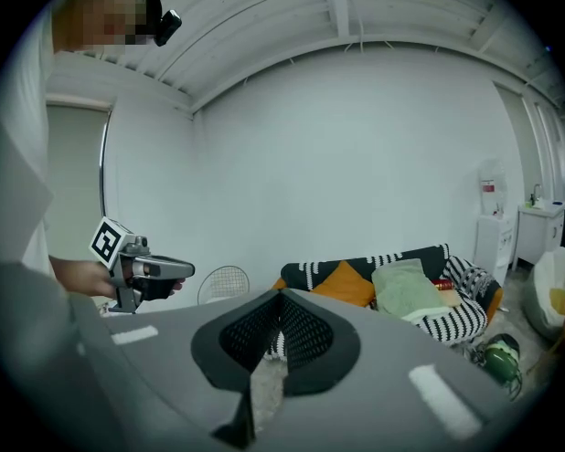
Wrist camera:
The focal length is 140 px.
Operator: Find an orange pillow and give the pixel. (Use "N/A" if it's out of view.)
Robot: (344, 284)
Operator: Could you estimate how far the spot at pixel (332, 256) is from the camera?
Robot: roughly 127.5 cm
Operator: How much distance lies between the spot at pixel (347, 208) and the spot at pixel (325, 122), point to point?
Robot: roughly 81.7 cm
